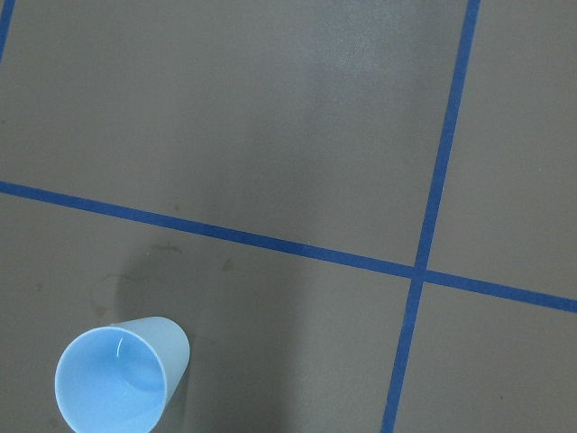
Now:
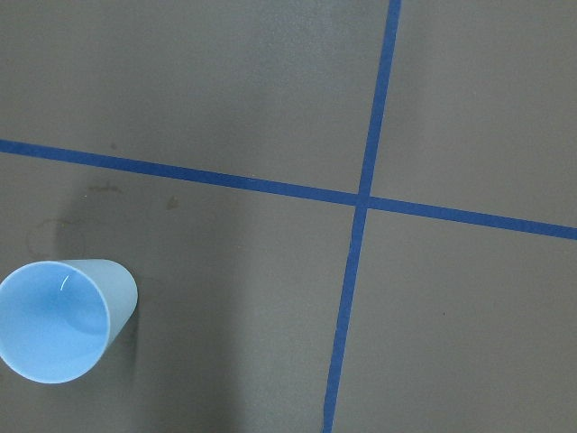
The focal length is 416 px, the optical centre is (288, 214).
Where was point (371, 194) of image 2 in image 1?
[428, 267]
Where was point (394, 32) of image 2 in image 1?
[457, 106]
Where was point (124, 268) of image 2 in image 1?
[179, 326]
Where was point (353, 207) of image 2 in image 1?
[409, 280]
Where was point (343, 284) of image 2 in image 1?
[395, 358]
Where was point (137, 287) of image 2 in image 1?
[190, 345]
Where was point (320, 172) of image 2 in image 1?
[376, 243]
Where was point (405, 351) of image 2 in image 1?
out of view
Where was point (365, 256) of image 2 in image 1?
[419, 331]
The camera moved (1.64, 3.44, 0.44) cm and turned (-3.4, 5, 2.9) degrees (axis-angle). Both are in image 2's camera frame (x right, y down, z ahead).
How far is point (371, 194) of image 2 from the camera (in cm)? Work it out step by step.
In image 1: (428, 267)
Lens distortion: small
Corrected for the turn = (428, 267) rotated by (3.4, -5, -2.9) degrees = (390, 235)
Shift in y = 235 - 194 = 41 px
Pixels from centre = 235 - 214 = 21 px
Depth = (focal length * move down - pixels from centre * move ahead) / shift = (416 * 3.44 - 21 * 0.44) / 41 = (1431.04 - 9.24) / 41 = 1421.8 / 41 = 34.7 cm
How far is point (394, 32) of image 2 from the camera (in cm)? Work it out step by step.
In image 1: (457, 106)
Lens distortion: small
Corrected for the turn = (457, 106) rotated by (3.4, -5, -2.9) degrees = (412, 75)
Shift in y = 75 - 32 = 43 px
Pixels from centre = 75 - 214 = -139 px
Depth = (focal length * move down - pixels from centre * move ahead) / shift = (416 * 3.44 - (-139) * 0.44) / 43 = (1431.04 - (-61.16)) / 43 = 1492.2 / 43 = 34.7 cm
